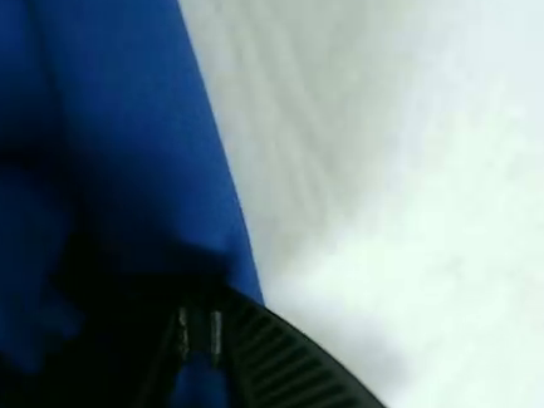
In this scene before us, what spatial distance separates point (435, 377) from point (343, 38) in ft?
0.280

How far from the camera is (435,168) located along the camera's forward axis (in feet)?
0.391

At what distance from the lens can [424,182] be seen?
120 millimetres

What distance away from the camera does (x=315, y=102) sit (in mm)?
112

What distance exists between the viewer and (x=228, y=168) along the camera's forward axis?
116mm

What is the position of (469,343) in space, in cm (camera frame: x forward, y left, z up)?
(14.0, -4.6, -3.3)

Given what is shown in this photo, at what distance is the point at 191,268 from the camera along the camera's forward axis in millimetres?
124

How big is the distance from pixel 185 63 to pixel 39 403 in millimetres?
64

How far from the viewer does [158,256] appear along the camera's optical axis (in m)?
0.123

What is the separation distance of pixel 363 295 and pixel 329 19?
0.061 m

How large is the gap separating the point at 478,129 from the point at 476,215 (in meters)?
0.019

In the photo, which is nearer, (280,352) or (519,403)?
(280,352)

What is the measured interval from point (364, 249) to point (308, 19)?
50 millimetres

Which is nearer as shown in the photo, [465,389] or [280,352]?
[280,352]

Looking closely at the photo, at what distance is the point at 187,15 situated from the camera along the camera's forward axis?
4.12 inches

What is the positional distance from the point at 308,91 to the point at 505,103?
3.8 cm

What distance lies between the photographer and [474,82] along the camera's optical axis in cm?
11.3

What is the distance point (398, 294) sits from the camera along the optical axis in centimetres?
13.2

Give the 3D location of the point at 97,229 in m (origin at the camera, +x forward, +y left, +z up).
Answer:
(0.120, 0.038, -0.005)

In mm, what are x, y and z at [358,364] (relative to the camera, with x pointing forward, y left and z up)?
(140, -21, -39)
